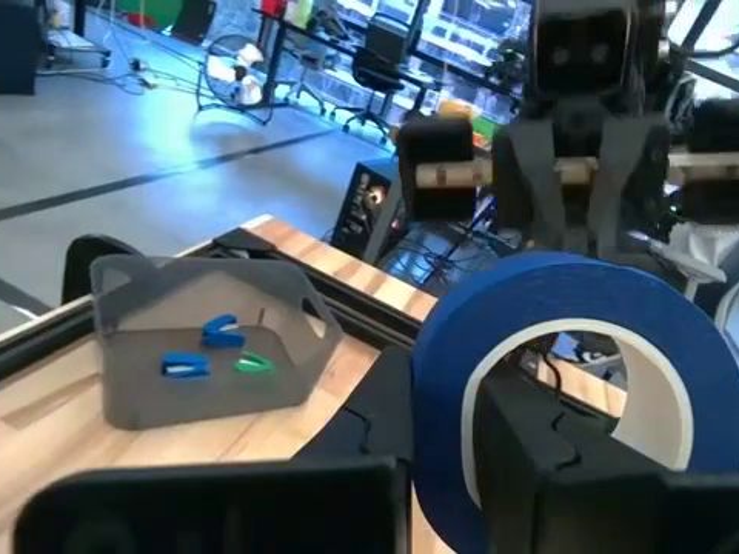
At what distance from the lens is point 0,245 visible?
72.42 inches

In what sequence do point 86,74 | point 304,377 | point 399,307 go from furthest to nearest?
1. point 86,74
2. point 399,307
3. point 304,377

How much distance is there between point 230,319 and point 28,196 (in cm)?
211.2

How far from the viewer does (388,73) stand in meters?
4.142

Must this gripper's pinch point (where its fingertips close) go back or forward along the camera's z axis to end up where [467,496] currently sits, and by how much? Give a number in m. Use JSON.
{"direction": "back", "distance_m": 0.020}

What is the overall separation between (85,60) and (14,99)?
37.44 inches

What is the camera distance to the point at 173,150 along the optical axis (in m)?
3.091

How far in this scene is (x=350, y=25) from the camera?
4.117 meters

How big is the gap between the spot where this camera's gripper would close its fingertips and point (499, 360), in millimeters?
17

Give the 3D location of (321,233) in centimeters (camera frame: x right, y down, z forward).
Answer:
(-26.4, -24.2, 279.0)

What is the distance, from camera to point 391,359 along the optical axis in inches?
3.76

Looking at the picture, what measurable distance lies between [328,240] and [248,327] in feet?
7.066

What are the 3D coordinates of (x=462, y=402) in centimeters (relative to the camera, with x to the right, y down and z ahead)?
(1.7, 2.2, 8.8)

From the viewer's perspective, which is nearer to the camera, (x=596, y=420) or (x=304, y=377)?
(x=304, y=377)

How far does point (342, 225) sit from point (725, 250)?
5.522 ft

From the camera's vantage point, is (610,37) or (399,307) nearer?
(610,37)

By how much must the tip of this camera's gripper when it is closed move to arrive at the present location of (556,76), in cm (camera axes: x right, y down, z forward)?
(7.8, -12.2, 14.0)

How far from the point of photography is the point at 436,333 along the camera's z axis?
0.289ft

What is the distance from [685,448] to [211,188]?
2925 millimetres

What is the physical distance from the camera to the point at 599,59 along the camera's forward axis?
237 mm

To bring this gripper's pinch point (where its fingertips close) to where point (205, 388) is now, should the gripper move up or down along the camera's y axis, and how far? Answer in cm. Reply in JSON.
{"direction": "down", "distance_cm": 7.0}

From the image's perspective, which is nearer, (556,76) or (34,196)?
(556,76)

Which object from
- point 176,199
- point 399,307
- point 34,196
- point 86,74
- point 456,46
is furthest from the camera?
point 456,46

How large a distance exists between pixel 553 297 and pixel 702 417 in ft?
0.120

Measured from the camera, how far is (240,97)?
407.9 centimetres

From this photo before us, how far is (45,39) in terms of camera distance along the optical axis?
3427 millimetres

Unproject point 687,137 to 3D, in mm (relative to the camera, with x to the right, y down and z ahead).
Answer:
(155, -68, 232)
